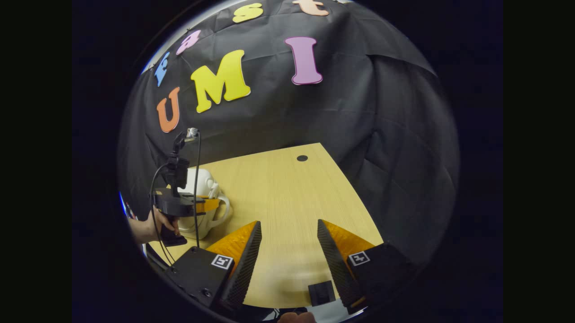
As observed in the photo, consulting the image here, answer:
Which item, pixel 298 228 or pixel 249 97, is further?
pixel 249 97

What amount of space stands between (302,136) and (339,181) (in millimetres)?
391

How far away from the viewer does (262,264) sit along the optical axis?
0.324 meters

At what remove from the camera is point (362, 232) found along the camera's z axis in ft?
1.196

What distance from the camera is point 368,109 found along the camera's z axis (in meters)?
0.740

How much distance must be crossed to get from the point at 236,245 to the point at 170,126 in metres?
0.988

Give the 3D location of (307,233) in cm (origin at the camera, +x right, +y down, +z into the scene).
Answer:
(7.1, 19.2, 39.4)

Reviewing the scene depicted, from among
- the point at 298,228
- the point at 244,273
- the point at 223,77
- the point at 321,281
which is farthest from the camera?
the point at 223,77

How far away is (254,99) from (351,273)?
78.8 centimetres

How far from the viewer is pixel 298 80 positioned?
0.596 meters

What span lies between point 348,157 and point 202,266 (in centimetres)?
103.4

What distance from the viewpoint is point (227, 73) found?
541 millimetres

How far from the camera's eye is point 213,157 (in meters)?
0.850

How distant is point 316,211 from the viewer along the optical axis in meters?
0.463

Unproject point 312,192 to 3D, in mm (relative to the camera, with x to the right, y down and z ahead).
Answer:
(109, 70, 538)

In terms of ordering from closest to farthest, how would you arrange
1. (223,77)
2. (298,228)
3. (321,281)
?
(321,281), (298,228), (223,77)

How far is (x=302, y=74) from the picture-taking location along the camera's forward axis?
574mm

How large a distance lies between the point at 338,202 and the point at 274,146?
20.56 inches

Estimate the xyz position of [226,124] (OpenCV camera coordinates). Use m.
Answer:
(-0.308, -0.314, 0.719)

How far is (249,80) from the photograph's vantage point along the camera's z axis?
1.898ft

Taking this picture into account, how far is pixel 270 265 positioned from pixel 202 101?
2.923ft

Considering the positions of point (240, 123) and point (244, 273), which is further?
point (240, 123)

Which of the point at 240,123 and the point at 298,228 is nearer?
the point at 298,228
